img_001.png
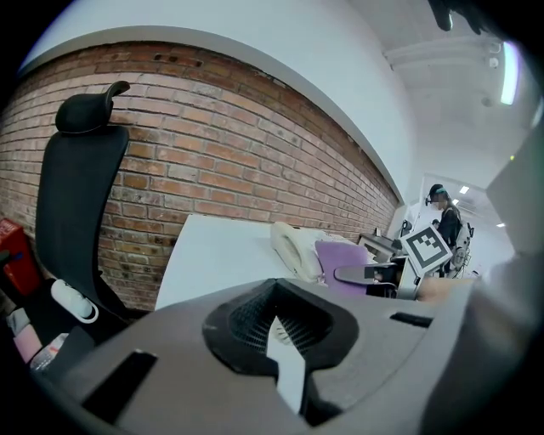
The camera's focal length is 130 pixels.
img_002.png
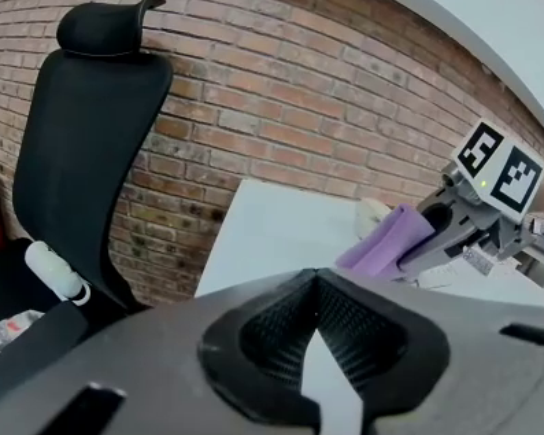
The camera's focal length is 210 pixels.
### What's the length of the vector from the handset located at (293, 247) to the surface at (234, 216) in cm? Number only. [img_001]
34.9

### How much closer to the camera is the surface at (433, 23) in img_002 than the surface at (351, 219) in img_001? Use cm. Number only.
68.6

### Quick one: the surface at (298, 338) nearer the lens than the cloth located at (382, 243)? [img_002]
yes

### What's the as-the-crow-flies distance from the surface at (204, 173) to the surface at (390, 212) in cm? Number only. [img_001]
251.3

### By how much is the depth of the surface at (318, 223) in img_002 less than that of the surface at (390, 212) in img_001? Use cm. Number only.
120.8

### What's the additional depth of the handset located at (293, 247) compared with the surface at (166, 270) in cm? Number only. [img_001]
14.0

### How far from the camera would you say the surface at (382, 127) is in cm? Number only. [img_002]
56.2

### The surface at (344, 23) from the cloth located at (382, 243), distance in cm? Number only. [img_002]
63.8

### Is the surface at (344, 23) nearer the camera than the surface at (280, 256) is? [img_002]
no

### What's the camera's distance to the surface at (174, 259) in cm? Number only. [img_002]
76.4

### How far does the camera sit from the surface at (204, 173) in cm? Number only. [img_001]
46.6

